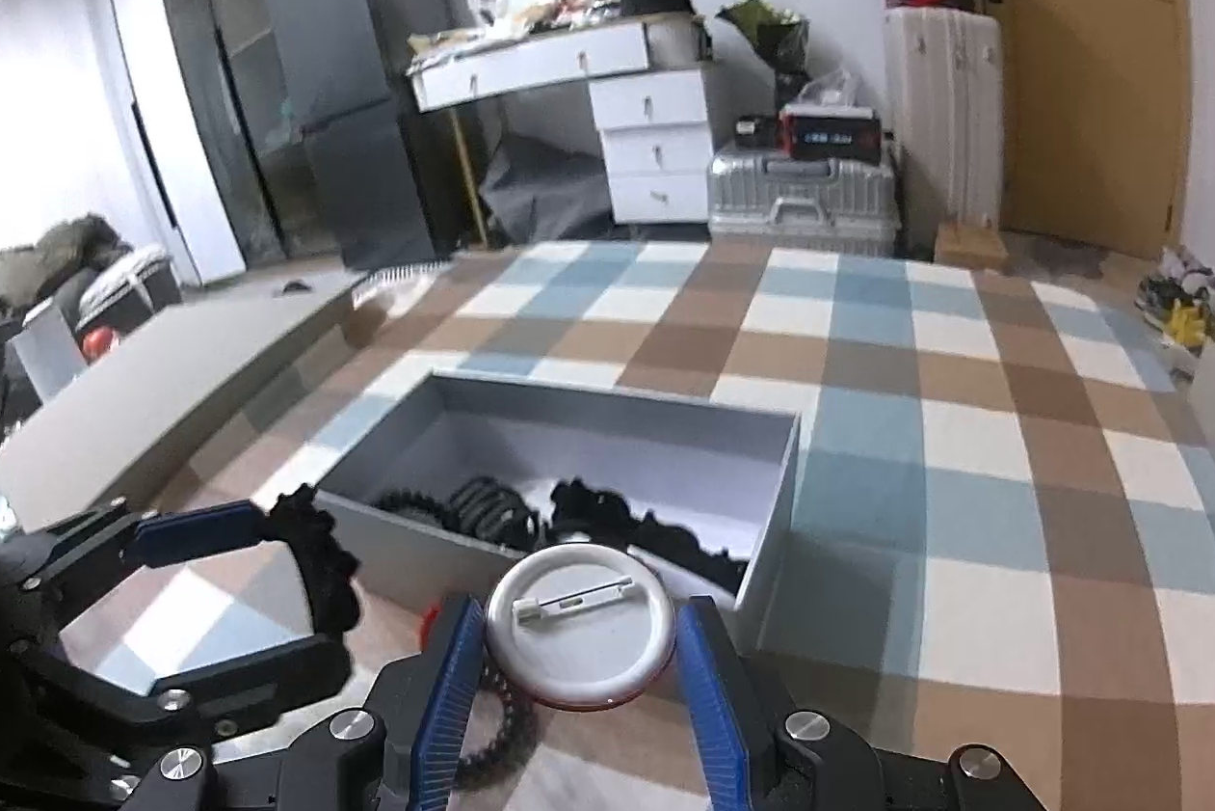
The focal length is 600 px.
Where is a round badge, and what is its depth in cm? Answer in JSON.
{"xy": [581, 626], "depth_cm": 12.1}
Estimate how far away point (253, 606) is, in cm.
27.1
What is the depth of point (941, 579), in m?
0.218
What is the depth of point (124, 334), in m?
1.314
